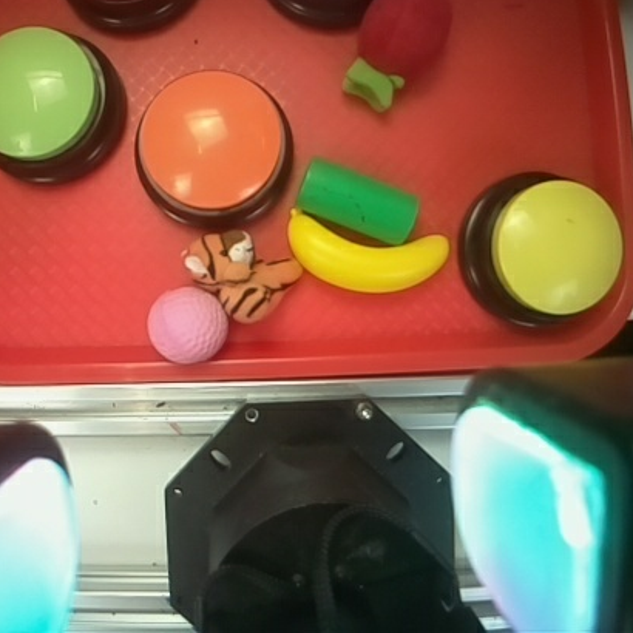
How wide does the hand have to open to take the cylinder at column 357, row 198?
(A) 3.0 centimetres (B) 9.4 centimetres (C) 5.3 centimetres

A

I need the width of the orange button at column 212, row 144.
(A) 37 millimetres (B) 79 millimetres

B

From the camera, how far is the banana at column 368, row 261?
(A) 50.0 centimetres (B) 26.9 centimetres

B

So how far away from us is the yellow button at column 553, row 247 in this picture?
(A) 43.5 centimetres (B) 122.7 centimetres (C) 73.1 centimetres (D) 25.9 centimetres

D

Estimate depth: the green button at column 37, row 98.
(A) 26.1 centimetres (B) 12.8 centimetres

A

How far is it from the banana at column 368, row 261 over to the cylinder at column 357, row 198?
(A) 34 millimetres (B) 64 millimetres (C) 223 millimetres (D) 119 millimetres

A

